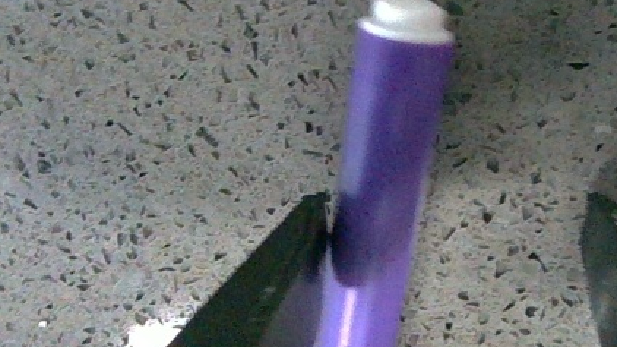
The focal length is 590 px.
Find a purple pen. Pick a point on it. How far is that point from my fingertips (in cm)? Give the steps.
Where the fingertips would meet: pixel (447, 218), depth ≈ 10.2 cm
Purple pen: pixel (404, 53), depth ≈ 9.0 cm
Forward = object depth − fingertip depth = 9.0 − 10.2 = -1.2 cm
Right of the fingertips ≈ -0.8 cm
Down from the fingertips ≈ -2.8 cm
Total distance = √(forward² + right² + down²) = √((-1.2)² + (-0.8)² + (-2.8)²) = 3.1 cm
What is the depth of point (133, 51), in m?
0.11
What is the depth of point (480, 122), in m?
0.10
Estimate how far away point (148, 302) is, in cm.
12.3
